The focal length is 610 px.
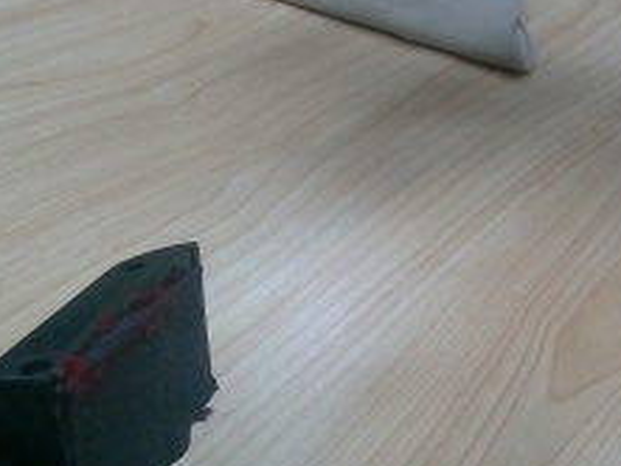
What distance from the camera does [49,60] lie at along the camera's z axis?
26.6 centimetres

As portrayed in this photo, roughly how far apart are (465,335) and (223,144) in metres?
0.116

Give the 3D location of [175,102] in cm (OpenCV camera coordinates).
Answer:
(-5.2, -5.1, 25.3)

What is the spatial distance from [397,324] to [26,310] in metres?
0.104

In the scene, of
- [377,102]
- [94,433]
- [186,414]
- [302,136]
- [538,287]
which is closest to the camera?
[94,433]

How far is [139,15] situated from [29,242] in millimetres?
143

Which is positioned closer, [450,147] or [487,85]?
[450,147]

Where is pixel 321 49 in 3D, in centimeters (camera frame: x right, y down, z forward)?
(0.6, -8.6, 29.2)

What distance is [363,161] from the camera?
236 mm

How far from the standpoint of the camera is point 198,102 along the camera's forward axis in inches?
10.01

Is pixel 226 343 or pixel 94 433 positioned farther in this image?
pixel 226 343

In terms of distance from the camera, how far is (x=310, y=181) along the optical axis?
226 millimetres

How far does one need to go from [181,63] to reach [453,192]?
0.427ft

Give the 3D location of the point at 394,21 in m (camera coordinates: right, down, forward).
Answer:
(0.043, -0.105, 0.304)

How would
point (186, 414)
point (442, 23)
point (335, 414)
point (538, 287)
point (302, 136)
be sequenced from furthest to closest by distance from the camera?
point (442, 23) > point (302, 136) > point (538, 287) > point (335, 414) > point (186, 414)

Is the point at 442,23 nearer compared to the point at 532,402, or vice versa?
the point at 532,402

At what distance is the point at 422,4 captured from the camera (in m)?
0.316

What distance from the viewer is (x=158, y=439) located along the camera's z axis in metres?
0.082

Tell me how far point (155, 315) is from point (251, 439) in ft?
0.279

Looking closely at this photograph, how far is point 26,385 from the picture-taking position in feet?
0.212

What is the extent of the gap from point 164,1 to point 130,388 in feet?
0.888

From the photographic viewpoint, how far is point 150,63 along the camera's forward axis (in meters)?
0.271

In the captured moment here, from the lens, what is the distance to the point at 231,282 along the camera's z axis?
0.628 ft
